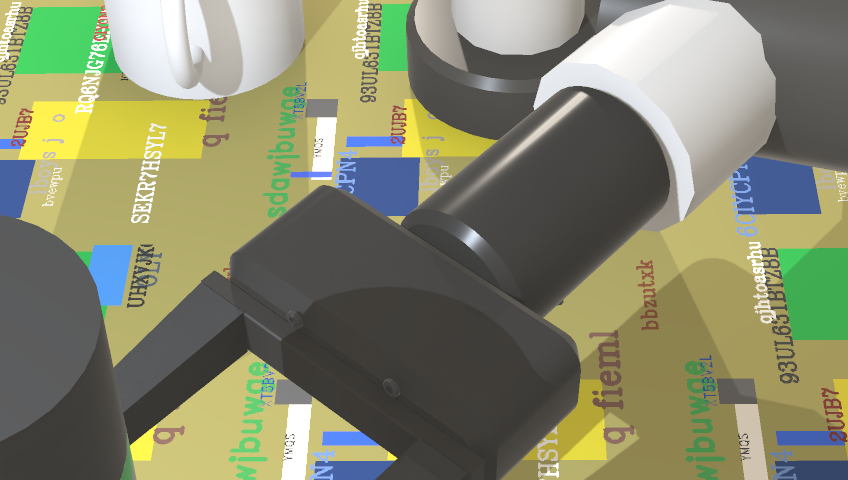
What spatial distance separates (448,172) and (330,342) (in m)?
0.326

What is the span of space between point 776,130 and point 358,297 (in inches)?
5.89

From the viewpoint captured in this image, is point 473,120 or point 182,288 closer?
point 182,288

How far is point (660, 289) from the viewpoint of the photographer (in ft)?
2.411

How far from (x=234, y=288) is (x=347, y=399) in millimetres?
46

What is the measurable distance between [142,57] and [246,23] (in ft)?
0.172

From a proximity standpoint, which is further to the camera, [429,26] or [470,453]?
[429,26]

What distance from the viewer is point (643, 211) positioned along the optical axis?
514 millimetres

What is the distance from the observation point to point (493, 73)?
2.565 feet

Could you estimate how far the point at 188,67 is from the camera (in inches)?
30.47

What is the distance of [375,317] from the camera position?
47.0cm

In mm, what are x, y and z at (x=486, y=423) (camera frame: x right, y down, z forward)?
(15, 45, 449)

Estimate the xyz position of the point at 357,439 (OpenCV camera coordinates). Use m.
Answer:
(-0.025, 0.075, 0.683)

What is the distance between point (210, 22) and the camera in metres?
0.800

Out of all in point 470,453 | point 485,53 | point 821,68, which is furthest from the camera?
point 485,53

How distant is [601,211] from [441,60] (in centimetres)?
30.1

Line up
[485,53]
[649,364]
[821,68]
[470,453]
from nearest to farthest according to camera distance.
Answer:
[470,453] → [821,68] → [649,364] → [485,53]

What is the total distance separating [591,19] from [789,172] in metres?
0.111

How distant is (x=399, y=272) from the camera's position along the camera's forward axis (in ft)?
1.576

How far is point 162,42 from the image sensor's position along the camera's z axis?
81.0cm

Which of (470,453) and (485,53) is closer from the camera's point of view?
(470,453)

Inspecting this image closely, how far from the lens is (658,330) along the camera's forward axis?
71.9 centimetres

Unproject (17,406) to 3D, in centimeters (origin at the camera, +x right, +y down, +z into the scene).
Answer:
(-7.3, 3.0, 32.5)
